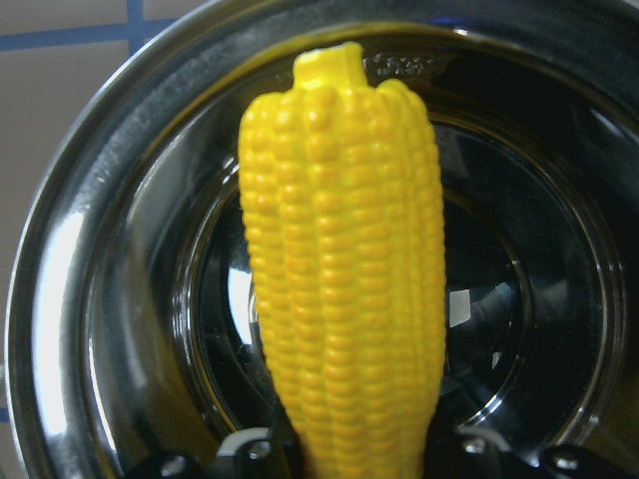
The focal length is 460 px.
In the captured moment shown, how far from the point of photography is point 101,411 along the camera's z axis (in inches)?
6.33

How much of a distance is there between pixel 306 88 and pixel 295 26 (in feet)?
0.15

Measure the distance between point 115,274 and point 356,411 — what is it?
0.11 meters

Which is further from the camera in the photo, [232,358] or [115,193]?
[232,358]

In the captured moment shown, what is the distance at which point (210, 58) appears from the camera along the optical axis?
0.14 m

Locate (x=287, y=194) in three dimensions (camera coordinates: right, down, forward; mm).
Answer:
(-8, -11, 104)

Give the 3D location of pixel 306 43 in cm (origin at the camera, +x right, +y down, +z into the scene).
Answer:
(-0.5, -6.0, 14.1)

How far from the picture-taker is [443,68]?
155mm

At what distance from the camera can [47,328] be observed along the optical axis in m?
0.15

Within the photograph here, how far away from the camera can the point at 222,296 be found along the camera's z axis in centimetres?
22.6

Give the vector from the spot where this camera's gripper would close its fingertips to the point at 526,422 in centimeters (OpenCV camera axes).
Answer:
(7.8, 2.2, 4.2)

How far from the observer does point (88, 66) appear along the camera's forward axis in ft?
0.91

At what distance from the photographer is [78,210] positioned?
5.84 inches

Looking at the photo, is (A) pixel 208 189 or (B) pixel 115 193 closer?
(B) pixel 115 193

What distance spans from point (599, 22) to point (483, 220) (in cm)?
10.2

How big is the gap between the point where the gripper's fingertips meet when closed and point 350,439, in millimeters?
43

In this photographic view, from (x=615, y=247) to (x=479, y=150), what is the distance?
63mm

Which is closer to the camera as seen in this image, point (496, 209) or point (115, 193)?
point (115, 193)

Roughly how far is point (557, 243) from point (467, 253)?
3.8cm

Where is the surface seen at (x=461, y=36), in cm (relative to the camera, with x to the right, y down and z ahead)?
(4.2, -6.1, 13.7)

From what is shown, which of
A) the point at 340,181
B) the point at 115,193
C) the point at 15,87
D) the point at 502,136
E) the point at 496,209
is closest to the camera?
the point at 340,181

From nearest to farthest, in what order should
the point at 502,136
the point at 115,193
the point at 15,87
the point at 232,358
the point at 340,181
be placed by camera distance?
the point at 340,181
the point at 115,193
the point at 502,136
the point at 232,358
the point at 15,87

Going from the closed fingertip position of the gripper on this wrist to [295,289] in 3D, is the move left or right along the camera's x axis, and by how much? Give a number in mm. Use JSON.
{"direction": "left", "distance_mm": 18}

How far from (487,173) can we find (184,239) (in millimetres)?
135

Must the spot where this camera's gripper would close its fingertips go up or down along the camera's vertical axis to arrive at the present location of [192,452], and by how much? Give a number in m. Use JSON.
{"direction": "down", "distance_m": 0.030}

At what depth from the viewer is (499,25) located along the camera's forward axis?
0.13 m

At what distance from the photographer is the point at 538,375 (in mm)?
205
